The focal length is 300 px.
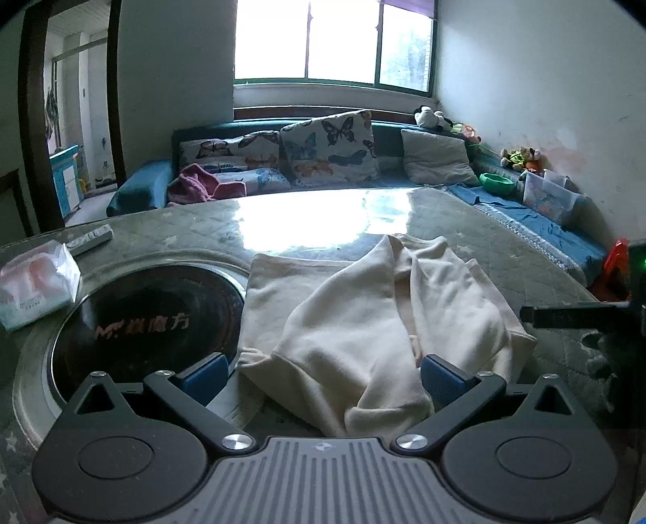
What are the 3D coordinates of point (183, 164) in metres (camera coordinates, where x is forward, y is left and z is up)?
(1.539, 0.847, 0.714)

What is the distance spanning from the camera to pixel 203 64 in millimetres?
1416

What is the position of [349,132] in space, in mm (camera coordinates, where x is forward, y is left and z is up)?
(1771, -154, 994)

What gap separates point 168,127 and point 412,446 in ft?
6.965

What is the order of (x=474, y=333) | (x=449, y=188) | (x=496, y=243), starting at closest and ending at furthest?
(x=474, y=333) < (x=496, y=243) < (x=449, y=188)

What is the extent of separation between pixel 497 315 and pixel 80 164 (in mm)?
4553

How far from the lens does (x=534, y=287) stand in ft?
1.149

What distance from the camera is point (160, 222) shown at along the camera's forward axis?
46.8 cm

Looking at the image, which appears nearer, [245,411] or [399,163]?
[245,411]

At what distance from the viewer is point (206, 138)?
162.1 cm

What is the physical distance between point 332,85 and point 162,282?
8.878 feet

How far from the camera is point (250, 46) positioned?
77.54 inches

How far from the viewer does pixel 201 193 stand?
1279mm

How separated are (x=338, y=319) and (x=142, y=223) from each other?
1.392 ft

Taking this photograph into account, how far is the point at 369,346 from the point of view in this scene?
23.4cm

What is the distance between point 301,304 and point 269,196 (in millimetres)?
363

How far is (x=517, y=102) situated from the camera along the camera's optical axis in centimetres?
174.0

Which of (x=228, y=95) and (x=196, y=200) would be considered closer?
(x=196, y=200)

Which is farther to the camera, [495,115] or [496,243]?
[495,115]

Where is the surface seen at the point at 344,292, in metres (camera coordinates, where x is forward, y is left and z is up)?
(0.295, -0.018, -0.008)

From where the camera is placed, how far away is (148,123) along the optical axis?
149.7cm

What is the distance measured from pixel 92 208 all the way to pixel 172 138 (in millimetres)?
1748

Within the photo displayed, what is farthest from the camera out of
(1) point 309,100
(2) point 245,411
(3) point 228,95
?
(1) point 309,100
